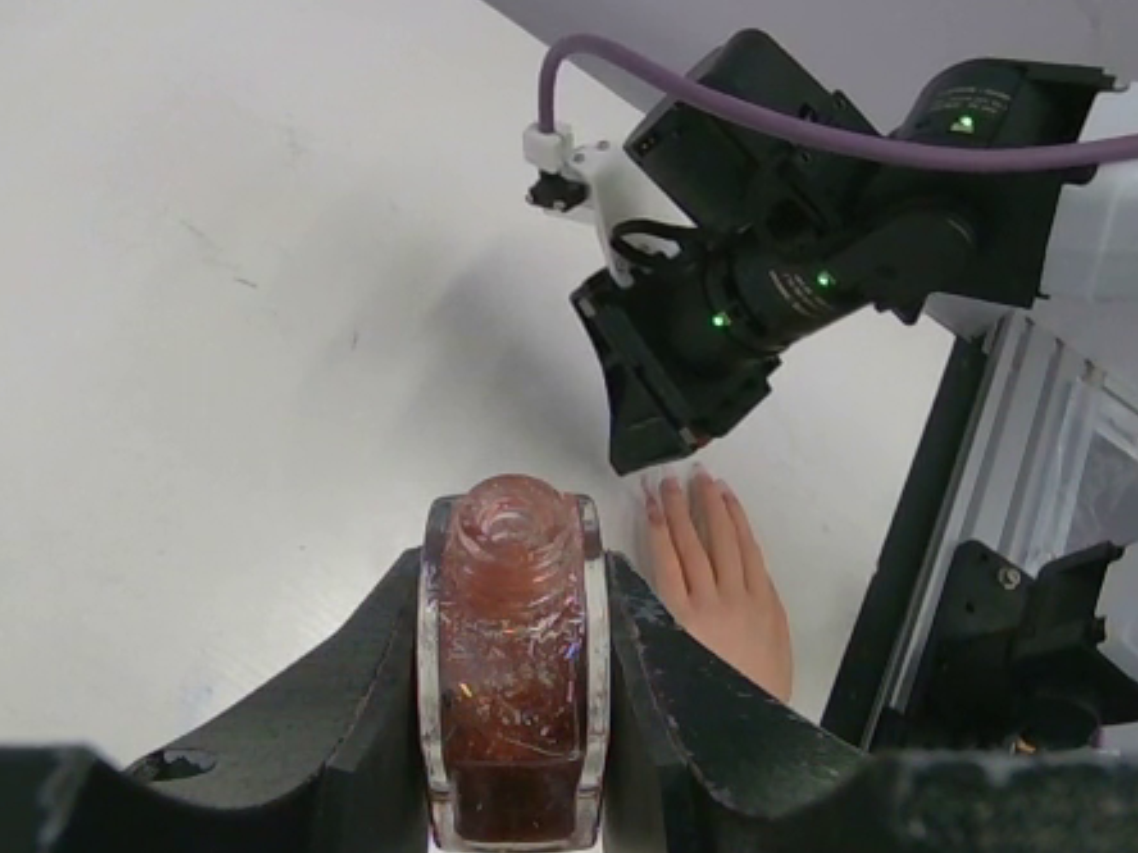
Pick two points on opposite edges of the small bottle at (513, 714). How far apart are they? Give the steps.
True size ≈ 4.6 cm
Endpoints: (513, 477), (513, 851)
Size in pixels = 851 − 477 = 374 px
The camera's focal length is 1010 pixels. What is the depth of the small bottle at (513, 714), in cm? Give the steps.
Distance from the camera = focal length × true size ÷ size in pixels = 1010 × 4.6 ÷ 374 = 12.4 cm
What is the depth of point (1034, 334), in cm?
76.1
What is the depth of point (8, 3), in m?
0.572
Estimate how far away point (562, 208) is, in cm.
47.7
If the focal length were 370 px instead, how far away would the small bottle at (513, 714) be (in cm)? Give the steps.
Distance from the camera = focal length × true size ÷ size in pixels = 370 × 4.6 ÷ 374 = 4.6 cm
